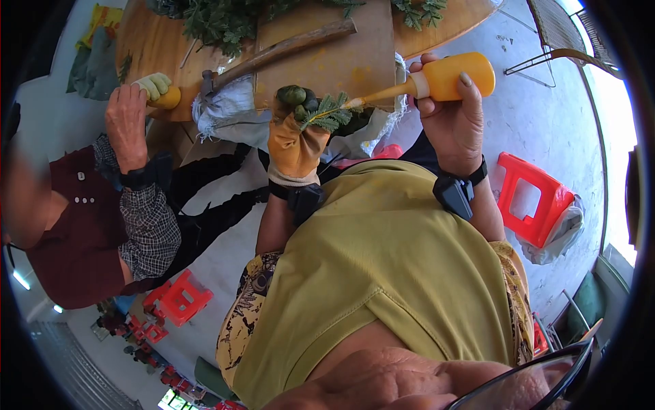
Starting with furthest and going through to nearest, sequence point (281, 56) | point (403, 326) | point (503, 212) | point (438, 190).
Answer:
point (503, 212) > point (281, 56) > point (438, 190) > point (403, 326)

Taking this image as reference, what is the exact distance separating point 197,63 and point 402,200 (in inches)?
18.88

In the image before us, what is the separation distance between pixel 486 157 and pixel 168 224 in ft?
4.338

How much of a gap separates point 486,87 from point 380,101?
0.151 m

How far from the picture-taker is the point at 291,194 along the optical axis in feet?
1.025

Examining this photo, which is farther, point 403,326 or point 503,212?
point 503,212

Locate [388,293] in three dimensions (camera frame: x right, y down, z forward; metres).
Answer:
(0.060, 0.085, 0.168)

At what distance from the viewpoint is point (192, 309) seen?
1.645 m

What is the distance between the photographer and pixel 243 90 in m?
0.320

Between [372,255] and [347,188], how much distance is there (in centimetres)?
14.5

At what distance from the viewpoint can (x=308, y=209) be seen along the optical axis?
311 mm

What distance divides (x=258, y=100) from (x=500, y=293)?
0.423 meters

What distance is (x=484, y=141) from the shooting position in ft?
2.712

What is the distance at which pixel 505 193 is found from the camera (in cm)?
74.9

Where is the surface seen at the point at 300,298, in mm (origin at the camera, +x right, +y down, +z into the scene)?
(-22, 105, 203)

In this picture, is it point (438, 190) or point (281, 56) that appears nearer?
point (438, 190)

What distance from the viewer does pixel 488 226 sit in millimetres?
236

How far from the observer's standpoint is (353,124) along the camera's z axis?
0.637m

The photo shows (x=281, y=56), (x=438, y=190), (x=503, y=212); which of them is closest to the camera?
(x=438, y=190)

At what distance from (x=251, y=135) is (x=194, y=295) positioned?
6.656ft

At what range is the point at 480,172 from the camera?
0.712 feet

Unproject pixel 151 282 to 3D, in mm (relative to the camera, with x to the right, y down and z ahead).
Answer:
(-493, 244, 427)
